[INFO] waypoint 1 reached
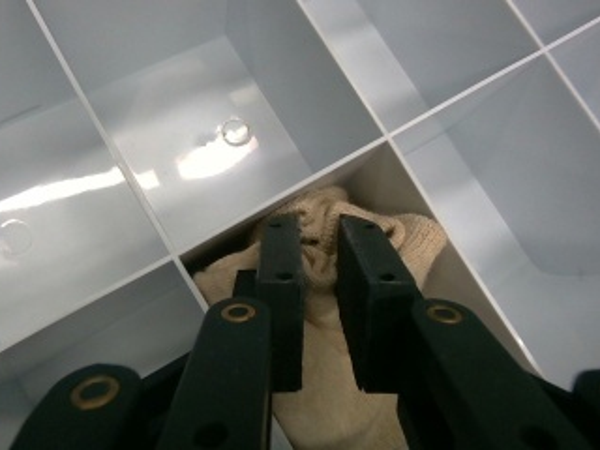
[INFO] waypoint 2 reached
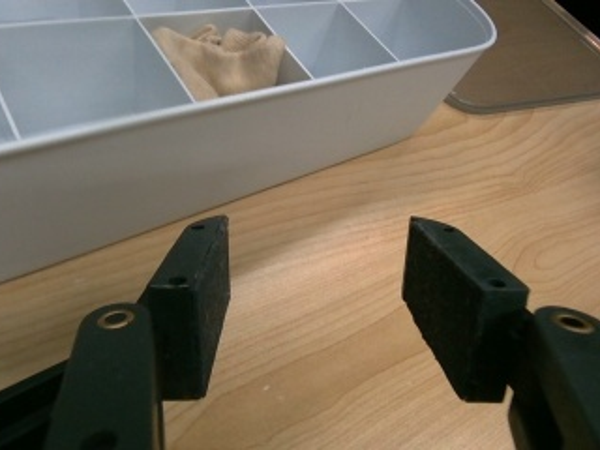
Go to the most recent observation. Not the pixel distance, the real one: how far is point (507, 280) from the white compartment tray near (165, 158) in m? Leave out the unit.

0.111

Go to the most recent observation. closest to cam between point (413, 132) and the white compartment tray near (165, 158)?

white compartment tray near (165, 158)

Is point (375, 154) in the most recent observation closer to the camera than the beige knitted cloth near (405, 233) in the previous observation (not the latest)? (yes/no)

no

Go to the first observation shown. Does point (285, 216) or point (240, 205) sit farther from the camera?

point (240, 205)

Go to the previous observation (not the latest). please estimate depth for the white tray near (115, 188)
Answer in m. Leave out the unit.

0.142

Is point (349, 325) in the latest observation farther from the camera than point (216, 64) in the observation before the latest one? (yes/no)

yes

